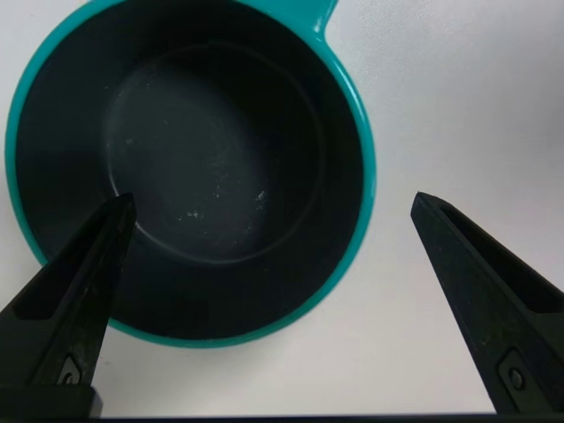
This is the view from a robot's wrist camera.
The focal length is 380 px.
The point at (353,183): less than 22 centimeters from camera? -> yes
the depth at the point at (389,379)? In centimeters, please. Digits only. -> 21.1
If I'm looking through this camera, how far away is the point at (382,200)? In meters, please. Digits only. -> 0.182
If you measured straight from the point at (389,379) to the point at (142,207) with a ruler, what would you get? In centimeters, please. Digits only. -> 15.9
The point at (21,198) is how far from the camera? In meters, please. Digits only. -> 0.113
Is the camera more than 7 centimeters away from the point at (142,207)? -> yes
